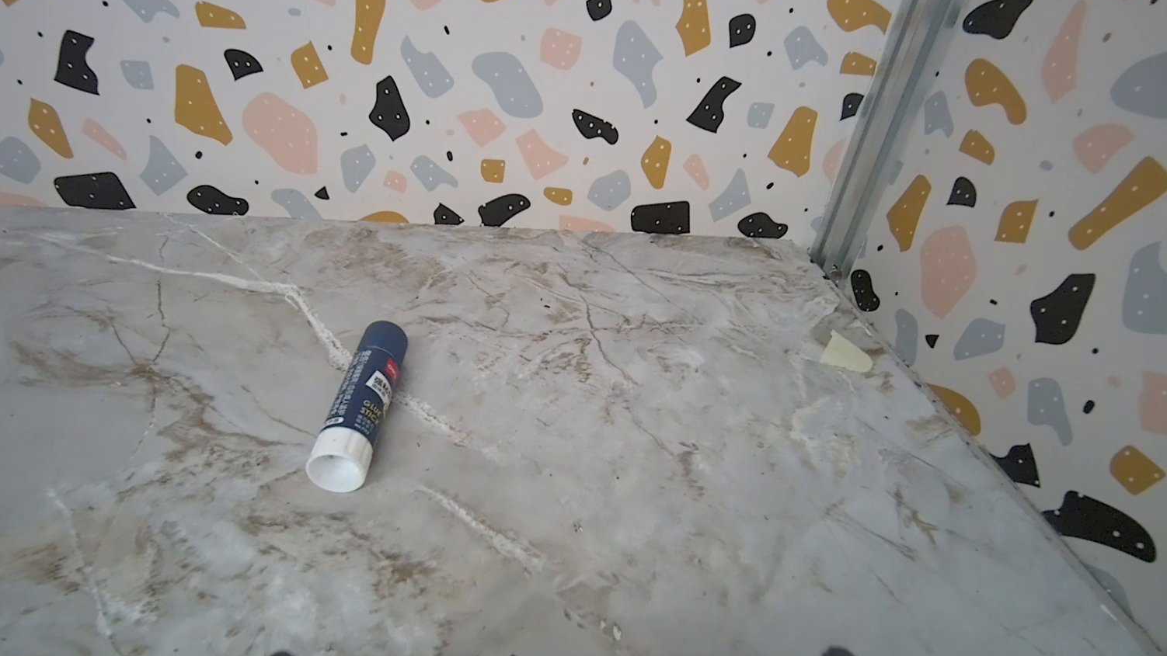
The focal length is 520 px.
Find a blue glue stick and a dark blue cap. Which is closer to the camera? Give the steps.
Blue glue stick: pixel (340, 459), depth ≈ 23.2 cm
Dark blue cap: pixel (381, 336), depth ≈ 28.8 cm
Depths: 23.2 < 28.8
Closer: blue glue stick
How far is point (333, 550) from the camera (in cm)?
21.6
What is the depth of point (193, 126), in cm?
43.0
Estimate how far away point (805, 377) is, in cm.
32.8
